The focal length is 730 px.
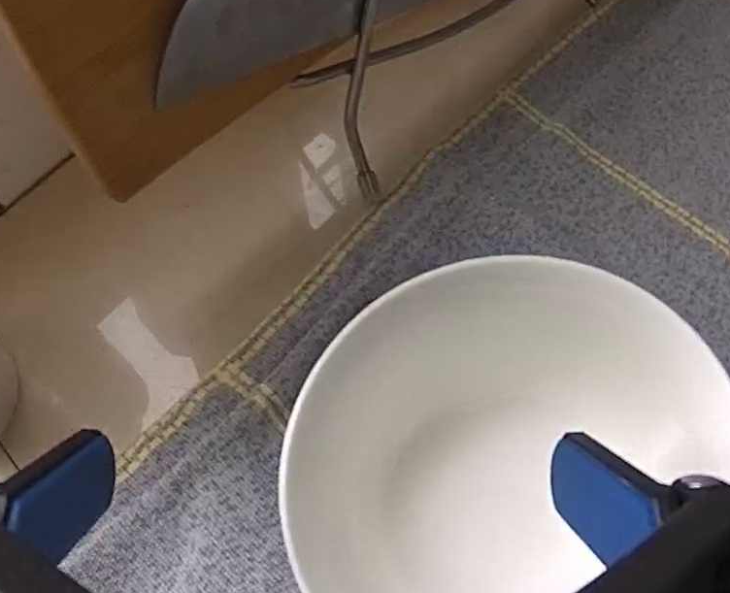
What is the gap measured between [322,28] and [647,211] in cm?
13.2

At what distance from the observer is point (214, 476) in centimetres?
20.6

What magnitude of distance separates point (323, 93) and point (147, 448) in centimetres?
15.7

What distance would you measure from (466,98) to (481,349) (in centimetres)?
12.8

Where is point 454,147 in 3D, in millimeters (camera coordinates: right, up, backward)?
(34, 56, -265)

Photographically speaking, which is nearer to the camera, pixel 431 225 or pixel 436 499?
pixel 436 499

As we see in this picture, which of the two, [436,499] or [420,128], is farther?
[420,128]

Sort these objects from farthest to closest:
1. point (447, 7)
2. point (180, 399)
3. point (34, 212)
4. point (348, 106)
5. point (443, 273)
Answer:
1. point (447, 7)
2. point (34, 212)
3. point (348, 106)
4. point (180, 399)
5. point (443, 273)

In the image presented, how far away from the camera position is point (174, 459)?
0.689 ft

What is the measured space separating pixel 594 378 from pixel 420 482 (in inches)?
2.26

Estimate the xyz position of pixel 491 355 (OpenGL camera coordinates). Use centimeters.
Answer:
(3.4, -1.6, -19.5)

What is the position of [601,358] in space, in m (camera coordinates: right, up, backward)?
(0.063, -0.017, -0.186)

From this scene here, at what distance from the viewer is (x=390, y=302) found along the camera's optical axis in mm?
175

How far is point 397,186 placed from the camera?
0.259 meters

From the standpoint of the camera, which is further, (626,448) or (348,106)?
(348,106)

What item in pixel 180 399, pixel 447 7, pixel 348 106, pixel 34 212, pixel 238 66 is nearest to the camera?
pixel 238 66

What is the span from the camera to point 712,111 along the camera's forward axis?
272mm

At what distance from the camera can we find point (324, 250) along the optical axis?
0.249 m

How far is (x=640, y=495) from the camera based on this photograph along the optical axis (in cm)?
11.1

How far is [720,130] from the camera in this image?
0.266m

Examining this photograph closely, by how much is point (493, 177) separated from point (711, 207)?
0.084 meters

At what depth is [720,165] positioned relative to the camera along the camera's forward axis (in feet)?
0.844

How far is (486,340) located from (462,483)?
44 mm
